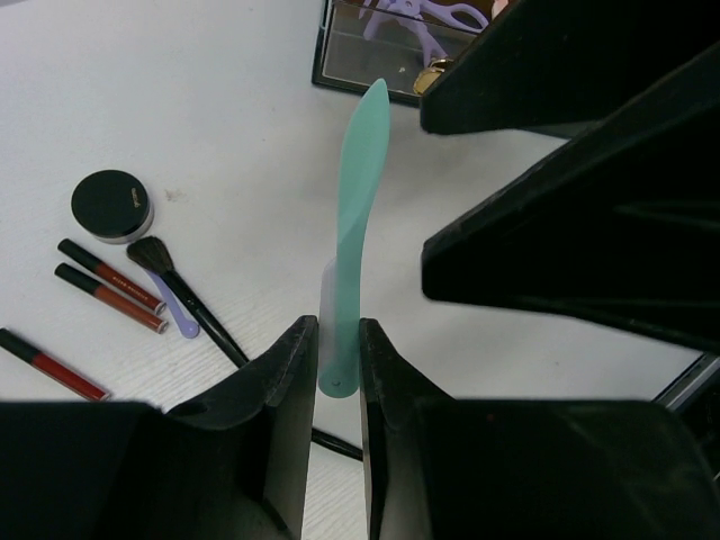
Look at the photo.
Which has the lower depth value, the point at (208, 65) or the point at (491, 82)? point at (491, 82)
The thin teal spatula at pixel (357, 214) — depth (cm)? No need to be exact. 13
Under 110 centimetres from the camera, the point at (704, 396)? (Y/N) Y
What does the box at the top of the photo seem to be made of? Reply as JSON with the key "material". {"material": "clear plastic"}
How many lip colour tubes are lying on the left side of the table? There are three lip colour tubes.
Is the point at (567, 93) at less than 7 centimetres from the camera? (Y/N) N
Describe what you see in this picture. A gripper holds a teal spatula-like tool above a white table with makeup items on it, including lip colour tubes, a brush and a round jar, with a clear box at the top.
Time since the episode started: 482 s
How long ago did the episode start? 482 seconds ago
